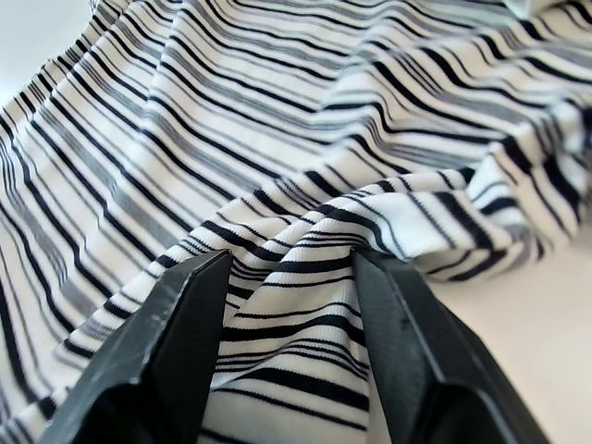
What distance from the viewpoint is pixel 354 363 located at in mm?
84

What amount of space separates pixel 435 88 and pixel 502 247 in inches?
2.99

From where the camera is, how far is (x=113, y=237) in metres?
0.13

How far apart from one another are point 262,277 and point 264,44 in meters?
0.14

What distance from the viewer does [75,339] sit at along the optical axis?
4.27 inches

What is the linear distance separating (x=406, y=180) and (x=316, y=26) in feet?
0.39

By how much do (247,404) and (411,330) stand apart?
5.0cm

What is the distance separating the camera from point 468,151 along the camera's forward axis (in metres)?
0.10

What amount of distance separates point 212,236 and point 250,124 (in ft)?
0.21

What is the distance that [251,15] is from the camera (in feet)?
0.58

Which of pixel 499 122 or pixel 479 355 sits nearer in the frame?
pixel 479 355

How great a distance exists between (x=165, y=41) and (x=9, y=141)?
128mm

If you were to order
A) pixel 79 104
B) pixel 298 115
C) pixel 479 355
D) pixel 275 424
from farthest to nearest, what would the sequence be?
1. pixel 79 104
2. pixel 298 115
3. pixel 275 424
4. pixel 479 355

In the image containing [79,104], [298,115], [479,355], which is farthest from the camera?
[79,104]

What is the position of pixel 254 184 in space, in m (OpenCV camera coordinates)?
(-0.018, -0.024, 0.123)

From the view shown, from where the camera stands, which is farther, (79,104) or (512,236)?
(79,104)

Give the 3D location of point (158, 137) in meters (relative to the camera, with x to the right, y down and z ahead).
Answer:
(-0.072, -0.053, 0.147)

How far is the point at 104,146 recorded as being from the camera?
0.547ft

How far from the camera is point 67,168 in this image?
16.9 centimetres

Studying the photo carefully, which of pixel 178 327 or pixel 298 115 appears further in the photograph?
pixel 298 115

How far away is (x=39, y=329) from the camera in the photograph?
0.393 feet

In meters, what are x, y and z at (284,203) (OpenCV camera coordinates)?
(-0.005, -0.014, 0.112)

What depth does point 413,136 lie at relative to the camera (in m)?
0.11
